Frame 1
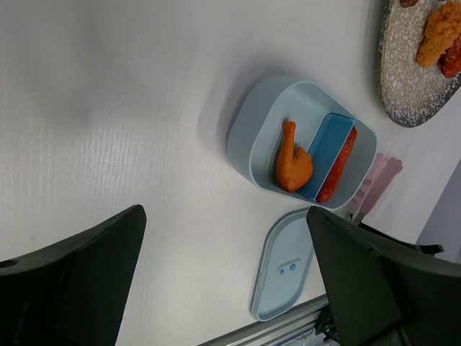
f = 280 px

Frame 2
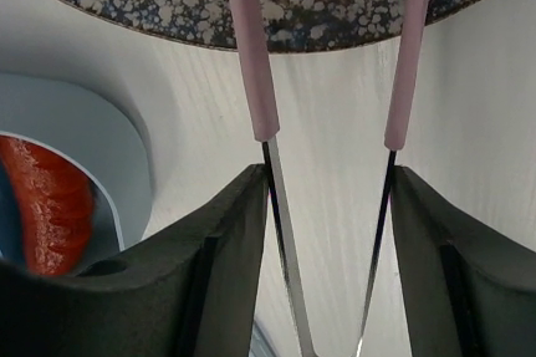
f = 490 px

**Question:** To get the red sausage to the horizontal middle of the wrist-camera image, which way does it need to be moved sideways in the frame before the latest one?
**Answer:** left

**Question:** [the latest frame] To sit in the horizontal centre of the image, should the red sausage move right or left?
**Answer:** right

